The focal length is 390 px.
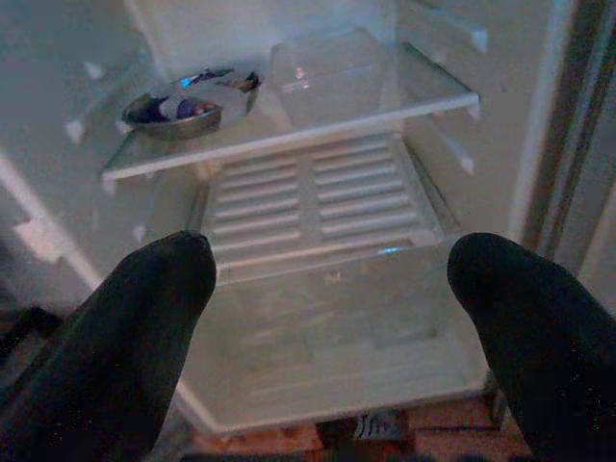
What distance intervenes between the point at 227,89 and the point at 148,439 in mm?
367

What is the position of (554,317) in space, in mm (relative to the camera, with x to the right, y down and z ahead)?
(42, 15, 67)

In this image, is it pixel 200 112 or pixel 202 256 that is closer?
pixel 202 256

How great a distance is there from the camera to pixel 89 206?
0.363 metres

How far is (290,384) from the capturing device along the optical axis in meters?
0.621

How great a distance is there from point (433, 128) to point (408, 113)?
0.472 feet

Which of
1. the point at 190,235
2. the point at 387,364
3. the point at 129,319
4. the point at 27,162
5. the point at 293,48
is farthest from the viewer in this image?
the point at 387,364

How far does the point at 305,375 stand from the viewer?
625 millimetres

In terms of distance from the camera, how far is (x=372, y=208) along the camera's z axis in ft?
1.598

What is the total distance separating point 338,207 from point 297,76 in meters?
0.166

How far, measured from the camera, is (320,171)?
1.875ft

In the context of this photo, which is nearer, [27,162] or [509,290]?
[509,290]

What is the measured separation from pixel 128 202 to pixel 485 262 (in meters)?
0.411

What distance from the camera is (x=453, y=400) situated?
59.5cm

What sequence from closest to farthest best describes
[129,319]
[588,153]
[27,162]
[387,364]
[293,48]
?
[129,319], [588,153], [27,162], [293,48], [387,364]

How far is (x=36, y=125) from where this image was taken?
1.037 ft

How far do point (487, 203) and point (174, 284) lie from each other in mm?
352

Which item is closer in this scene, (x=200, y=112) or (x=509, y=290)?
(x=509, y=290)

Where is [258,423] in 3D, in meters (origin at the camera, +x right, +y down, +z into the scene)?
(-0.079, 0.292, 0.592)

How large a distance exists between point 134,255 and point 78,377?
28 millimetres

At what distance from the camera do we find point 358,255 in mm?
448

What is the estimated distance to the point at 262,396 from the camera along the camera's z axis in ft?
2.023

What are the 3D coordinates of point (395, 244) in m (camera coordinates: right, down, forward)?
(0.096, 0.016, 0.446)
